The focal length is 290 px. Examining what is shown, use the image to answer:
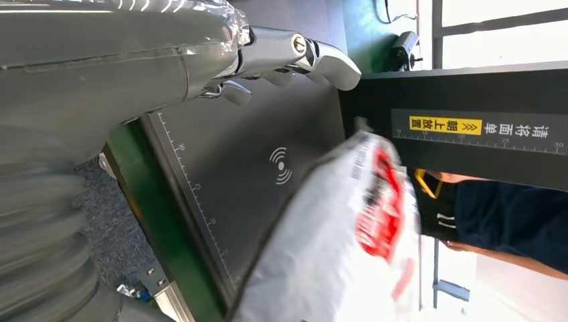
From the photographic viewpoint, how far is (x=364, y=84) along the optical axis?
432mm

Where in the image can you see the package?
(335, 228)
